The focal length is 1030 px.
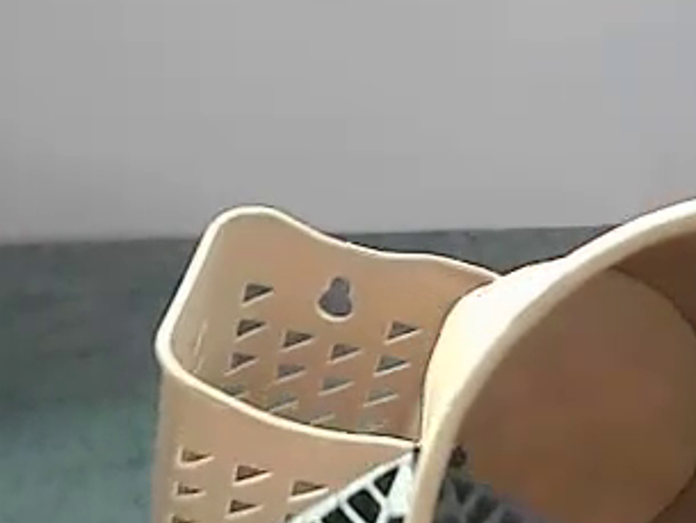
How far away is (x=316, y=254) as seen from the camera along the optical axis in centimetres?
31.7

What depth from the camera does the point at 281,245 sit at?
1.038 ft

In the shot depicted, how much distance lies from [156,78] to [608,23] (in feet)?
0.729

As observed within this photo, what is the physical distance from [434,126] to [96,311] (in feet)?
0.621

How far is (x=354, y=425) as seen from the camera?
0.357 metres

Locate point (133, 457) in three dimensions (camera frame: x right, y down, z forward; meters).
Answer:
(-0.089, 0.082, 0.437)

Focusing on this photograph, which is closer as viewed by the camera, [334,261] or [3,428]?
[334,261]

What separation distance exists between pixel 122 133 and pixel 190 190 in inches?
1.80

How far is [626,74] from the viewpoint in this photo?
542mm

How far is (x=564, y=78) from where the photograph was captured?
1.747ft

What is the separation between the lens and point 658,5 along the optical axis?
1.698ft

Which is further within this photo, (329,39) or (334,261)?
(329,39)

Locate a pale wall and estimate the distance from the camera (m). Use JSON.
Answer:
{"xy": [185, 14], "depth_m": 0.457}

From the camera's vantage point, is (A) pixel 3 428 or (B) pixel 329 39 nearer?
(A) pixel 3 428

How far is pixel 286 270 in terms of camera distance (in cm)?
32.2

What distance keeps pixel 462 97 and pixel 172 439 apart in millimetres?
299

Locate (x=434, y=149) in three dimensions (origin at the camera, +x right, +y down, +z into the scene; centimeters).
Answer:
(4.5, -5.8, 54.2)

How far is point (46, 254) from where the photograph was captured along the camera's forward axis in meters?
0.520
